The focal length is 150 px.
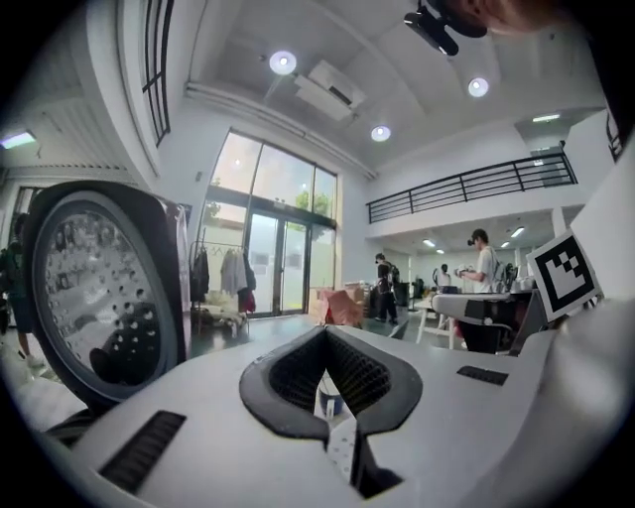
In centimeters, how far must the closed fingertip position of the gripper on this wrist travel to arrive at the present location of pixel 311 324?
315.3

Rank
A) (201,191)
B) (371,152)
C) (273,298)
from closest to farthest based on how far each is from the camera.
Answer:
1. (201,191)
2. (273,298)
3. (371,152)

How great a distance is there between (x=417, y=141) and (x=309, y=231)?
15.187 feet

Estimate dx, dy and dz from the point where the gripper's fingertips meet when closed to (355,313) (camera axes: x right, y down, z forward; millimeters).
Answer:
(569, 1011, 2423)

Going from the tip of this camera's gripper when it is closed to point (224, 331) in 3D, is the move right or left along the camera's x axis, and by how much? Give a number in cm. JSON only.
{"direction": "left", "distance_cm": 164.5}

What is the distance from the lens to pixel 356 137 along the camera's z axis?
424.7 cm

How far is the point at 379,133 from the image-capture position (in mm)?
3398

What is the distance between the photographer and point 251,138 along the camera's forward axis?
3.06 meters

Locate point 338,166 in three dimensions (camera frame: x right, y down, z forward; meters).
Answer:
(0.512, -2.840, 4.495)

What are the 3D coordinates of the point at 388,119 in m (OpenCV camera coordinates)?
(1.935, -3.971, 3.378)

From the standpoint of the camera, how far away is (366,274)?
491.9cm

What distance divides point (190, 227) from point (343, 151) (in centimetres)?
449.6

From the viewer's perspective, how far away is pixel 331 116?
3.15 meters

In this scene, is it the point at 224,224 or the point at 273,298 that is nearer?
the point at 224,224

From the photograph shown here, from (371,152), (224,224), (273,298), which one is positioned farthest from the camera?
(371,152)

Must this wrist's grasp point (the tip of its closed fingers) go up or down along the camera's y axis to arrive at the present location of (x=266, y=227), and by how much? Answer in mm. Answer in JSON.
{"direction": "up", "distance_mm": 640}

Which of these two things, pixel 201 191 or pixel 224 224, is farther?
pixel 224 224

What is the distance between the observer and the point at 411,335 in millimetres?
2438

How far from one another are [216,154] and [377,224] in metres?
4.79

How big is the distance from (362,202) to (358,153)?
6.298ft

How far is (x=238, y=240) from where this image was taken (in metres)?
2.88

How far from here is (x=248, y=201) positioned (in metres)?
3.03

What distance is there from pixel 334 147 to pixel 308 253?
322.5cm

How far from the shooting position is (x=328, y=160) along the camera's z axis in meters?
4.23

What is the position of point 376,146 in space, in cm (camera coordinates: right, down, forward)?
(186.8, -374.8, 446.3)

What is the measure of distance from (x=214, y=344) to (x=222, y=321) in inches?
21.75
